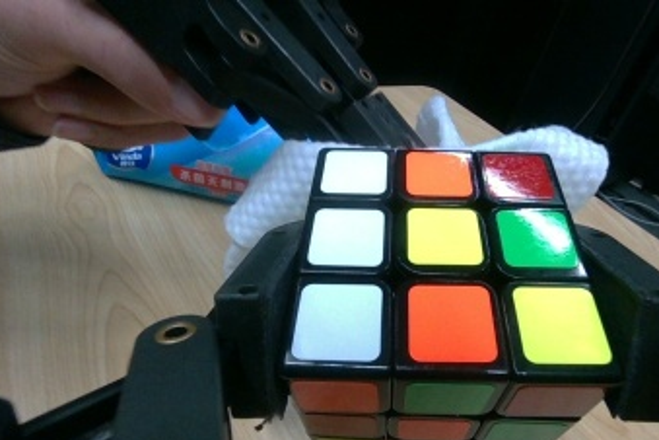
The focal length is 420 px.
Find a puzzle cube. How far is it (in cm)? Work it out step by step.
Position in the image: (446, 254)
Opposite edges: (295, 297), (598, 312)
Size in the image = sqrt((598 - 295)**2 + (312 - 297)**2) = 303 px
Actual size ~ 4.9 cm
Distance = focal length * actual size / size in the image = 420 * 4.9 / 303 = 6.8 cm
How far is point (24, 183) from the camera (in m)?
0.292
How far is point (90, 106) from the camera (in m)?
0.139
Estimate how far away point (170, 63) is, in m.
0.108
